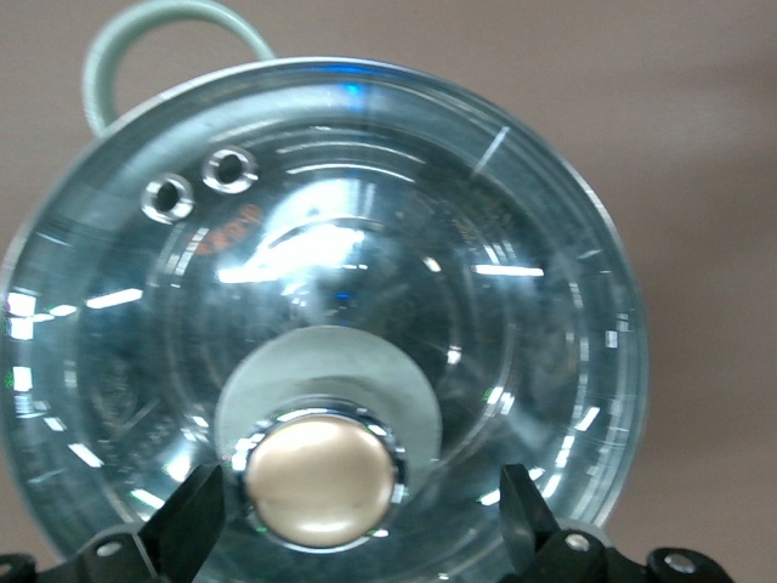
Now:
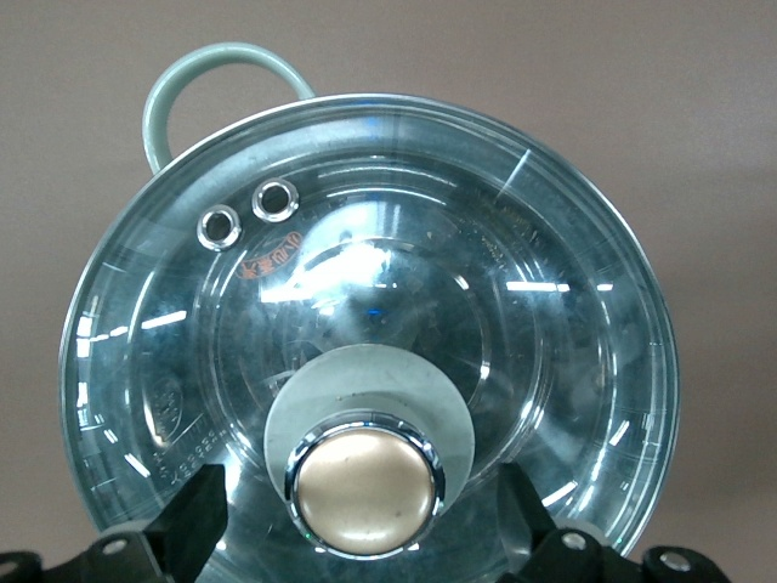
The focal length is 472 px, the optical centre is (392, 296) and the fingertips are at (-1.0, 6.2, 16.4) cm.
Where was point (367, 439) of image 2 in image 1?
[325, 427]
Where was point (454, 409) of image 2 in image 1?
[419, 395]
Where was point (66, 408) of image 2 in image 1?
[3, 394]
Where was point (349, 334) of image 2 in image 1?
[312, 316]
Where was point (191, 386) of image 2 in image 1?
[143, 370]
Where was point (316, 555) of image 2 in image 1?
[275, 545]
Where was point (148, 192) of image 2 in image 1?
[91, 157]
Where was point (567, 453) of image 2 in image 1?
[535, 439]
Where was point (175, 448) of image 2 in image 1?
[128, 436]
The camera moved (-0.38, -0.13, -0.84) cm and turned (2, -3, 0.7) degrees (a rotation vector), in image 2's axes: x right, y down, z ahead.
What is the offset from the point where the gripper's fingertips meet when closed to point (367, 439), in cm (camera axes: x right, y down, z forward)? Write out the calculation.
Match in image 1: (325, 427)
Lens distortion: small
With the camera's turn undone = (325, 427) rotated by (-2, 3, -0.7) degrees = (351, 445)
Parallax in x = 351 - 367 = -16 px
Pixels from centre = 351 - 392 = -41 px
Depth = (focal length × move right - pixels from centre × move ahead) / parallax = (472 × (-0.38) - (-41) × (-0.84)) / (-16) = (-179.36 - 34.44) / (-16) = -213.8 / (-16) = 13.4 cm
Right of the camera = (x - centre x) × depth / focal length = (367 - 392) × 13.4 / 472 = -0.7 cm
Down from the camera = (y - centre y) × depth / focal length = (439 - 296) × 13.4 / 472 = 4.1 cm
From the fingertips = (right, down, depth) - fingertips = (-0.7, 4.1, 13.4) - (-1.0, 6.2, 16.4) = (0.3, -2.1, -3.0) cm
Between the fingers? no
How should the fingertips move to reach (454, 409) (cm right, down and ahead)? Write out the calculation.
Match in image 1: (419, 395)
Lens distortion: small
With the camera's turn undone = (419, 395) rotated by (-2, 3, -0.7) degrees = (446, 412)
Parallax in x = 446 - 454 = -8 px, too small to triangulate
Depth by eye ≈ 15.3 cm
Right of the camera = (x - centre x) × depth / focal length = (454 - 392) × 15.3 / 472 = 2.0 cm
Down from the camera = (y - centre y) × depth / focal length = (409 - 296) × 15.3 / 472 = 3.7 cm
From the fingertips = (right, down, depth) - fingertips = (2.0, 3.7, 15.3) - (-1.0, 6.2, 16.4) = (3.0, -2.5, -1.1) cm
Between the fingers? no
